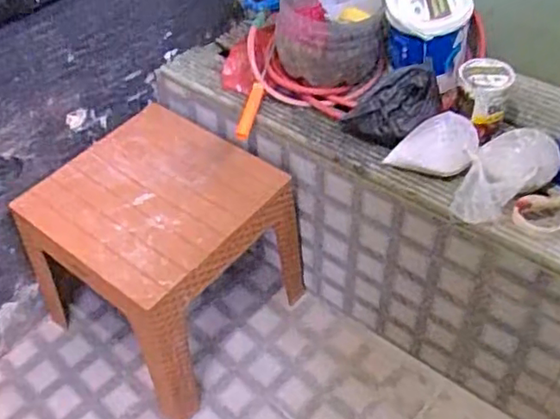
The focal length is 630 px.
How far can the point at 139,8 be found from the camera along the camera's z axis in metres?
1.378

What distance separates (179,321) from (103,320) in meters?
0.427

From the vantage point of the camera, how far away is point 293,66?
1.381 metres

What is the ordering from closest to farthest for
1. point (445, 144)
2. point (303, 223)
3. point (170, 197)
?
point (445, 144) < point (170, 197) < point (303, 223)

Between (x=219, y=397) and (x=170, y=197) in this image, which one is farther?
(x=219, y=397)

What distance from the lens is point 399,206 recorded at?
1.278 metres

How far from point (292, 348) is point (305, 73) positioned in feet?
2.225

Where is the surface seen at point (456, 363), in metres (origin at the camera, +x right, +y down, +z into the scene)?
(0.402, 0.349, 1.465)

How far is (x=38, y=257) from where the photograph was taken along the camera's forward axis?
59.53 inches

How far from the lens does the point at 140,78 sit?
1.500 m

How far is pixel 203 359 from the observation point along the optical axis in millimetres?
1581

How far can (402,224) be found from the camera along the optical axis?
1.306 metres

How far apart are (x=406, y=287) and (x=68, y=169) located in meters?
0.804

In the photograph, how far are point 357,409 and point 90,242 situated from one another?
719mm

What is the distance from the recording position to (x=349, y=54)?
1329 mm

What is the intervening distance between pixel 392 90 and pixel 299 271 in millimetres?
615

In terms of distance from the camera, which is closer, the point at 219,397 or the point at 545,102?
the point at 545,102

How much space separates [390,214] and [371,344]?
426 mm

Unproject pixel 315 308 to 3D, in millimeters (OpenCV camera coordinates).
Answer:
(92, 257, 1669)

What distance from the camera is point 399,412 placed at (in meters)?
1.477

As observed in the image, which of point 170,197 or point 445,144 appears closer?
point 445,144

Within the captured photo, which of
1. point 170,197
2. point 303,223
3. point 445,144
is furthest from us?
point 303,223

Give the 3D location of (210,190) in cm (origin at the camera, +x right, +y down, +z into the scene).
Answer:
(-14.8, -4.0, 136.0)
